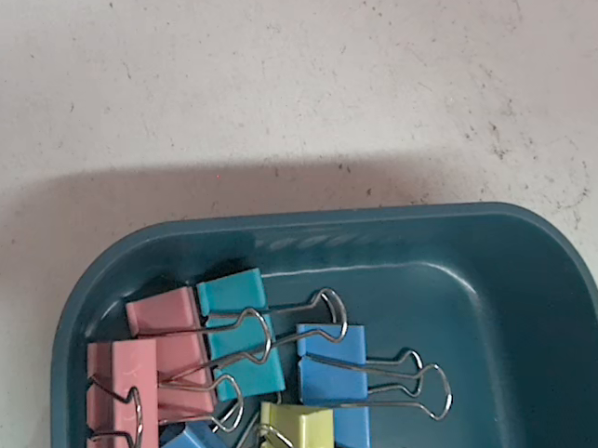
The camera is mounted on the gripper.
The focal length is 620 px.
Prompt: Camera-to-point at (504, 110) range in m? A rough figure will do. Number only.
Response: 0.40

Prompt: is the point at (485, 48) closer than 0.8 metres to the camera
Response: Yep

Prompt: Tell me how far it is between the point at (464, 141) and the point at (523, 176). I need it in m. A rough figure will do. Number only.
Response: 0.04

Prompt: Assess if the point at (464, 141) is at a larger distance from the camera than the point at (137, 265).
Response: Yep

